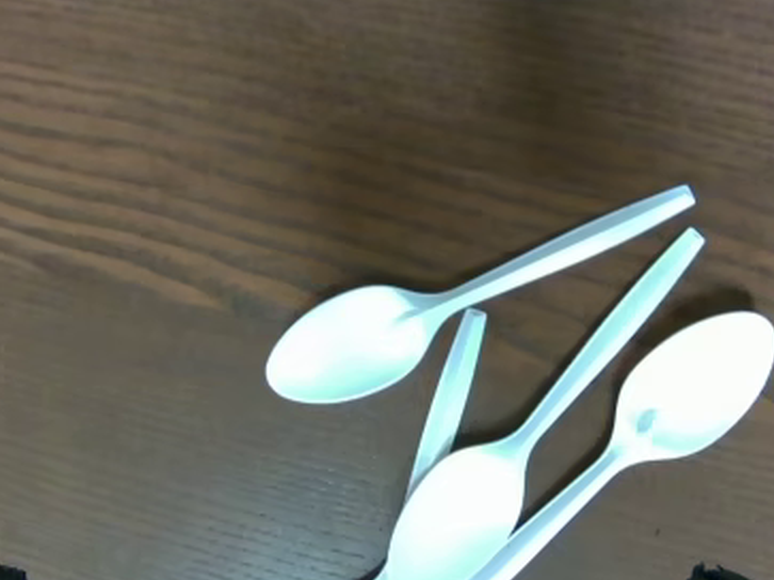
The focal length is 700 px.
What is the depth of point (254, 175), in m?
0.265
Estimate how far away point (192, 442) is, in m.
0.262
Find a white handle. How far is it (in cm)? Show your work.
Position in the image: (604, 233)
Edge pixels: (437, 306), (691, 196)
Apparent size = √((691 - 437)² + (306 - 196)²) = 277 px
Actual size ≈ 10.2 cm
Distance from the camera = focal length × actual size / apparent size = 700 × 10.2 / 277 = 25.8 cm
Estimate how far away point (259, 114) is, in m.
0.267
